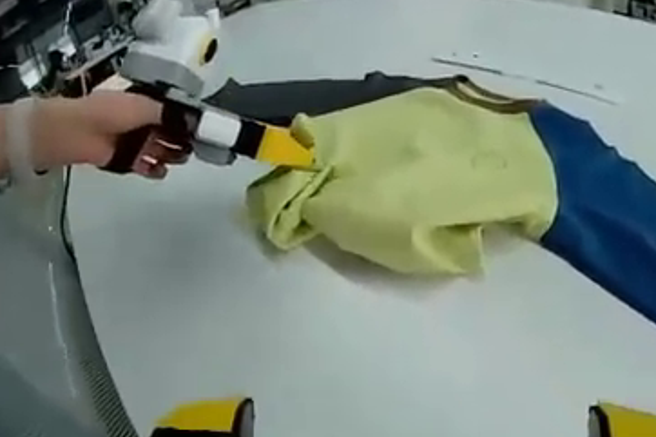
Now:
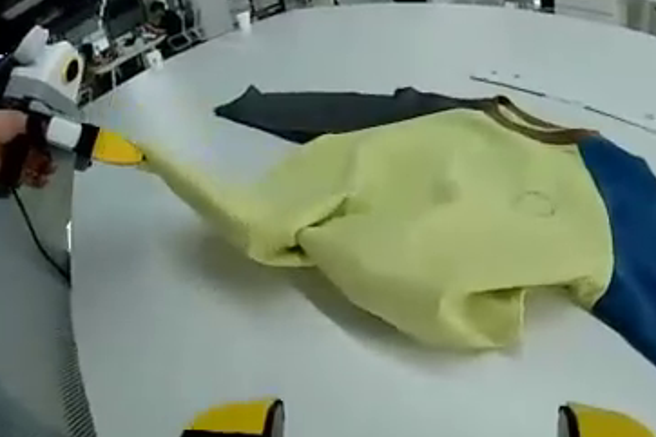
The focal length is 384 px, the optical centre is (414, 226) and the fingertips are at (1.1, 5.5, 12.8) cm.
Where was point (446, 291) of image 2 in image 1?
[415, 228]
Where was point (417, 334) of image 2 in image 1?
[393, 266]
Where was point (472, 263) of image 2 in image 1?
[436, 206]
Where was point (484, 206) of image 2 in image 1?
[444, 163]
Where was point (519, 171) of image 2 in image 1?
[475, 136]
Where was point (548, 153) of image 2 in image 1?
[501, 120]
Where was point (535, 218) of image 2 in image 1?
[489, 171]
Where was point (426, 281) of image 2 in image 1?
[398, 220]
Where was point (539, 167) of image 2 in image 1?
[493, 132]
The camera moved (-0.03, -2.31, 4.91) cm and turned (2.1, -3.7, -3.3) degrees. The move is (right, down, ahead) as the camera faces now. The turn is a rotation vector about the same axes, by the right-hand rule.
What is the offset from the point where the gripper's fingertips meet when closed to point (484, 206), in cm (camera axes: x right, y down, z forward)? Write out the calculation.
Match in image 1: (444, 163)
Lens distortion: small
With the camera's turn undone = (444, 163) rotated by (-2.1, 3.7, 3.3) degrees = (472, 180)
Parallax in y = 180 - 206 = -26 px
Pixels from centre = 180 - 226 = -46 px
Depth = (focal length × move down - pixels from centre × move ahead) / parallax = (384 × (-2.31) - (-46) × 4.91) / (-26) = (-887.04 - (-225.86)) / (-26) = -661.18 / (-26) = 25.4 cm
Right of the camera = (x - centre x) × depth / focal length = (484 - 414) × 25.4 / 384 = 4.6 cm
Down from the camera = (y - centre y) × depth / focal length = (206 - 226) × 25.4 / 384 = -1.3 cm
From the fingertips = (right, down, depth) - fingertips = (4.6, -1.3, 25.4) - (1.1, 5.5, 12.8) = (3.5, -6.8, 12.6) cm
Is that point where the fingertips would close? no
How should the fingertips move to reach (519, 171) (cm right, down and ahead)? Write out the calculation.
Match in image 1: (475, 136)
Lens distortion: small
With the camera's turn undone = (475, 136) rotated by (-2.1, 3.7, 3.3) degrees = (505, 154)
Parallax in y = 154 - 171 = -17 px
Pixels from centre = 154 - 226 = -72 px
Depth = (focal length × move down - pixels from centre × move ahead) / parallax = (384 × (-2.31) - (-72) × 4.91) / (-17) = (-887.04 - (-353.52)) / (-17) = -533.52 / (-17) = 31.4 cm
Right of the camera ≈ 8.8 cm
Down from the camera ≈ -4.6 cm
From the fingertips = (right, down, depth) - fingertips = (8.8, -4.6, 31.4) - (1.1, 5.5, 12.8) = (7.7, -10.1, 18.6) cm
Is that point where the fingertips would close? no
